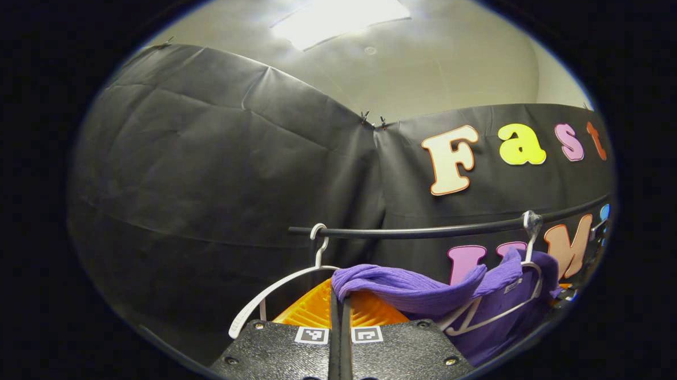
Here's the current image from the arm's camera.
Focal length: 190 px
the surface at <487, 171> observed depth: 51.8 cm
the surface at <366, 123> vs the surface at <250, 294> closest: the surface at <250, 294>
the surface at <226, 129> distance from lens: 36.2 cm
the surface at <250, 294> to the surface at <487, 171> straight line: 86.3 cm
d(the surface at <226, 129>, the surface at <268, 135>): 12.2 cm
